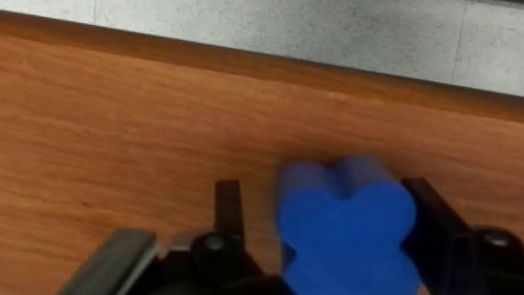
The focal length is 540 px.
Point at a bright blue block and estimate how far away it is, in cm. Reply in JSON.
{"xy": [348, 251], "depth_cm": 14.9}
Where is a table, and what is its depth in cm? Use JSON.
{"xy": [52, 148], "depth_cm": 18.9}
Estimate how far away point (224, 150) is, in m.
0.18
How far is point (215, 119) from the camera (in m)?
0.18
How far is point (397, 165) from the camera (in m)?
0.18
